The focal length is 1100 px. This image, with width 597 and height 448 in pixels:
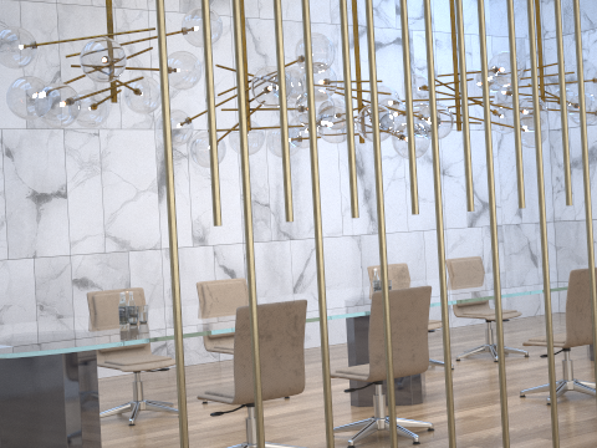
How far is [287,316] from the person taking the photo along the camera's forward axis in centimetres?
657

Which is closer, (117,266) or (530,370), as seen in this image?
(530,370)

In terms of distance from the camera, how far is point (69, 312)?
1100 cm

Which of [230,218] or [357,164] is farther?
[357,164]

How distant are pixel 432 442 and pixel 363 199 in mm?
6303

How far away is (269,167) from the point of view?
12.4 m

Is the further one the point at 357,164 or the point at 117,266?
the point at 357,164

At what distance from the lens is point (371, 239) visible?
43.2 ft

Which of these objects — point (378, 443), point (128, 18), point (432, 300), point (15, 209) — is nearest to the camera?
point (378, 443)

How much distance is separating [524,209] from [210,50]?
12.1m

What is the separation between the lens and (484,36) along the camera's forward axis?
3651mm

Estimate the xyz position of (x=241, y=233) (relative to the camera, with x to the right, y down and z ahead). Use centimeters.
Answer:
(-62, 10, 1216)

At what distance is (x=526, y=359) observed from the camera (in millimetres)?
10623

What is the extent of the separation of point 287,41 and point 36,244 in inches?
148

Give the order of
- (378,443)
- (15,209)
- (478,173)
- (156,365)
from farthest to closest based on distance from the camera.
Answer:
(478,173) > (15,209) > (156,365) > (378,443)

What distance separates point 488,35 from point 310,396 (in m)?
6.91

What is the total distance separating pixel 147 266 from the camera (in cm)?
1150

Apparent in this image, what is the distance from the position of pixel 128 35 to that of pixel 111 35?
4061 mm

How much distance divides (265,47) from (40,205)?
3189 millimetres

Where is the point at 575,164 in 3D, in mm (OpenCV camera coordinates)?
(3713, -792, 14632)

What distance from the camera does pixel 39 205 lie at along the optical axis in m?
10.9

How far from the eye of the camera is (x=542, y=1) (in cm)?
1496

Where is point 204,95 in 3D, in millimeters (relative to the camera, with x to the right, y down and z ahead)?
(-1009, -1390, 11939)
